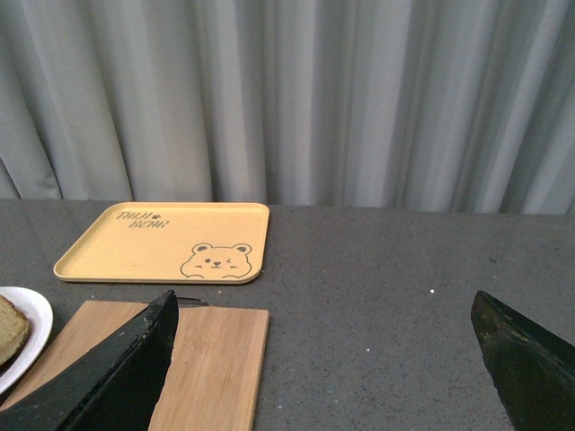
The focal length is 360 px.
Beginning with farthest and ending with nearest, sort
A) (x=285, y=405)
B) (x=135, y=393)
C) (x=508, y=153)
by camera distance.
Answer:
(x=508, y=153) → (x=285, y=405) → (x=135, y=393)

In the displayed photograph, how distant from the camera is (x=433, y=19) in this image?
572mm

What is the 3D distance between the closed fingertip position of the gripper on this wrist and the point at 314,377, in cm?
31.8

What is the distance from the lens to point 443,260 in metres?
0.56

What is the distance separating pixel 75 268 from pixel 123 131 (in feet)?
0.91

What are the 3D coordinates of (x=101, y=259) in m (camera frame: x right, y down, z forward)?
(-0.296, 0.064, 0.566)

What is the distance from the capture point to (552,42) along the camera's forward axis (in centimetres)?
54.7

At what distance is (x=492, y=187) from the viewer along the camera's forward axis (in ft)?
2.24

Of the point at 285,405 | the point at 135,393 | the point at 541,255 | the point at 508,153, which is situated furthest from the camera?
the point at 508,153

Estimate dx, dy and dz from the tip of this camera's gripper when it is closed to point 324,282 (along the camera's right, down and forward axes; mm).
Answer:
(45, 67, 413)

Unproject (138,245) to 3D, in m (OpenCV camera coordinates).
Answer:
(-0.250, 0.043, 0.599)

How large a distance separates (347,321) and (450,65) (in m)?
0.46

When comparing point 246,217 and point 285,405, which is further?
point 246,217

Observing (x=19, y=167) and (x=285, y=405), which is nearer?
(x=285, y=405)

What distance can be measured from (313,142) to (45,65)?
462 millimetres

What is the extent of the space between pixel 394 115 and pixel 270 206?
0.29m

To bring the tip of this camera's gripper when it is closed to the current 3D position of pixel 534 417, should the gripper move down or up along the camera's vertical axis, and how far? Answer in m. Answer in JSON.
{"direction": "down", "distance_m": 0.021}

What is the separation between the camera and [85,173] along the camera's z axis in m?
0.69

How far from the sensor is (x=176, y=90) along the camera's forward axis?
61.0cm

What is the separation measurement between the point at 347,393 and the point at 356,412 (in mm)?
21

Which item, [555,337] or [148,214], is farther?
[148,214]

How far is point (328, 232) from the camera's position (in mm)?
636

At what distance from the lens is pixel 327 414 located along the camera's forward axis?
34.6 cm

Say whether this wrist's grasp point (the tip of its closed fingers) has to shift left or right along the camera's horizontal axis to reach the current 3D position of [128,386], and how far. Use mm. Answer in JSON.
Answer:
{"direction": "left", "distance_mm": 41}

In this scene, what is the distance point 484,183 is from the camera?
69.2 centimetres

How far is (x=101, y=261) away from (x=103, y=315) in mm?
145

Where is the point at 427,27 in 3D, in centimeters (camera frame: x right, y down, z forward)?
(22.7, -31.5, 57.9)
